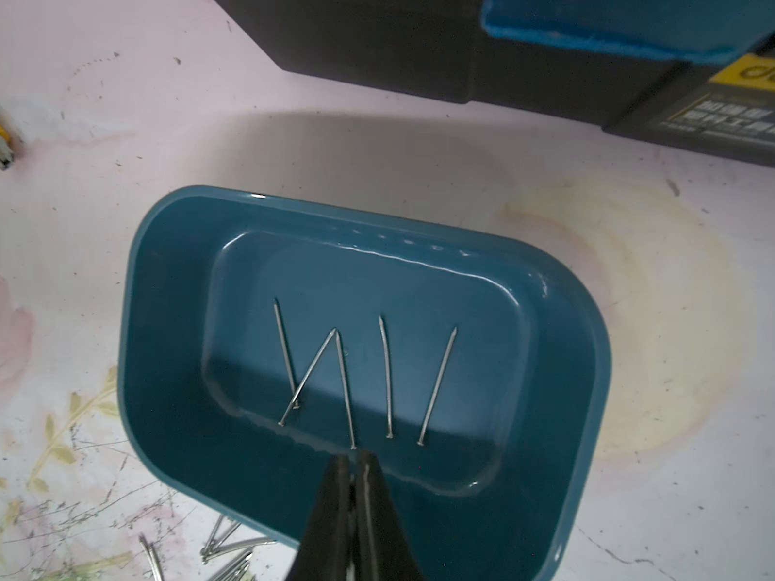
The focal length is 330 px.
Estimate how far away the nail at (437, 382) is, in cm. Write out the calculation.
Physical size ≈ 7.6 cm
Edges: (419, 445), (454, 326)
Size in pixels = √((454 - 419)² + (445 - 326)²) = 124 px
Depth = focal length · physical size / size in pixels = 330 · 7.6 / 124 = 20.2 cm
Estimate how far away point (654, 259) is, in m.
0.174
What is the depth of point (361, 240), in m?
0.206
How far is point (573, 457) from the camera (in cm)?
13.3
